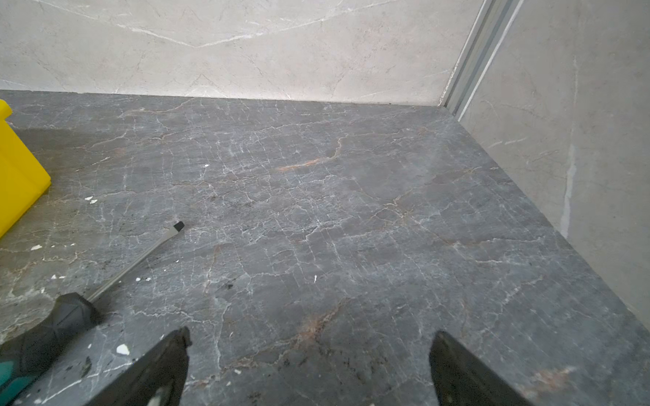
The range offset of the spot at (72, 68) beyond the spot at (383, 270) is 14.7 cm.
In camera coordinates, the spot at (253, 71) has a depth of 40.8 cm.
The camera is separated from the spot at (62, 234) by 19.9 cm.
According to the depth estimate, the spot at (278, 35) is 38.2 cm from the camera.
